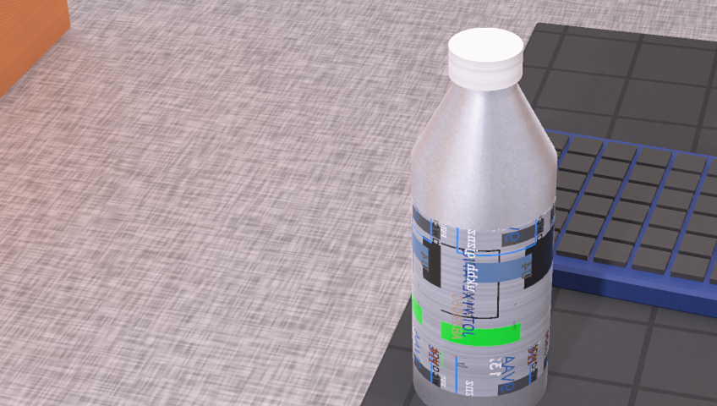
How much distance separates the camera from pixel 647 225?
816 millimetres

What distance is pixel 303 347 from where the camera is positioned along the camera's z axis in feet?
6.76

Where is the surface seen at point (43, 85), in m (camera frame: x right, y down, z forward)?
(-0.526, -0.197, 2.677)

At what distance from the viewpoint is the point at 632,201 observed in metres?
0.83

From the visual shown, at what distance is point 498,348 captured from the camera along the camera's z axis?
690mm

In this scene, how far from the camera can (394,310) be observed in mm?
2121

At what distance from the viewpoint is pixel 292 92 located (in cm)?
263.1

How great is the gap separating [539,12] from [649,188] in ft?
6.73

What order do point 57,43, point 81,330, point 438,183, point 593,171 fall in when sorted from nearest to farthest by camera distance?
point 438,183 → point 593,171 → point 81,330 → point 57,43

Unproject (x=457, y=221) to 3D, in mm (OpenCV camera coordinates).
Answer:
(40, 7, 657)

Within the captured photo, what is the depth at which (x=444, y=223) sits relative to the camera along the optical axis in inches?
26.04

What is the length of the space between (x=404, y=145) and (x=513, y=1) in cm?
54.1

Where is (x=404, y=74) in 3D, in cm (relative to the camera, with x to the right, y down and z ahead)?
(7.7, -21.5, 267.5)

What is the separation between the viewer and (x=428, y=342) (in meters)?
0.70

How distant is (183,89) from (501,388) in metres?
2.00

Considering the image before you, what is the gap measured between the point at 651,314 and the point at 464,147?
17.9cm

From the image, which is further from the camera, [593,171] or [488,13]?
[488,13]

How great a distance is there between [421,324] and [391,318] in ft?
4.62

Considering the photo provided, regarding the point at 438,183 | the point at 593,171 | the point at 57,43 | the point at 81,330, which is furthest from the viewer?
the point at 57,43

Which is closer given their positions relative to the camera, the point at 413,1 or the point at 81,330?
the point at 81,330

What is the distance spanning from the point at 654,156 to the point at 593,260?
0.342ft

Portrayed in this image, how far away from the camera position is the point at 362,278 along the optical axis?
7.166ft
